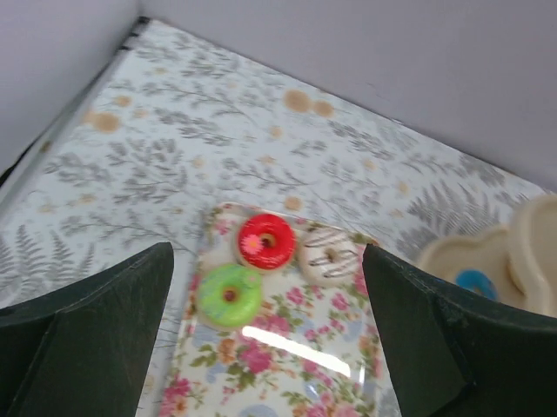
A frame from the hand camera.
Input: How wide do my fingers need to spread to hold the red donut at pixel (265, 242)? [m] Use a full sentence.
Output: The width of the red donut at pixel (265, 242) is 0.064 metres.
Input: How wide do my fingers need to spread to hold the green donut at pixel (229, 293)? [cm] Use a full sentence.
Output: A gripper closing on the green donut at pixel (229, 293) needs an opening of about 6.5 centimetres.
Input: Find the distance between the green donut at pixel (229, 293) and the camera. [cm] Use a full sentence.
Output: The camera is separated from the green donut at pixel (229, 293) by 34.0 centimetres.
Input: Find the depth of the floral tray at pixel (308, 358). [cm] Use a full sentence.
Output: The distance between the lens and the floral tray at pixel (308, 358) is 36.3 centimetres.
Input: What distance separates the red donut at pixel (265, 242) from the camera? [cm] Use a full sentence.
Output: From the viewpoint of this photo, the red donut at pixel (265, 242) is 37.4 centimetres away.
